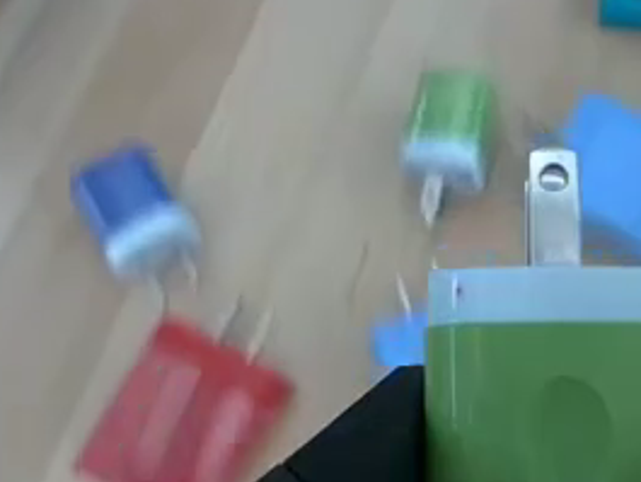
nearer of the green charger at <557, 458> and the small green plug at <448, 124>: the green charger
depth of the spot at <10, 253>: 305 mm
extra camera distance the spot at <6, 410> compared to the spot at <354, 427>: 203 mm
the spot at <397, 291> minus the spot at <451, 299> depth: 196 mm
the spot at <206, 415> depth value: 250 mm
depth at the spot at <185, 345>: 259 mm
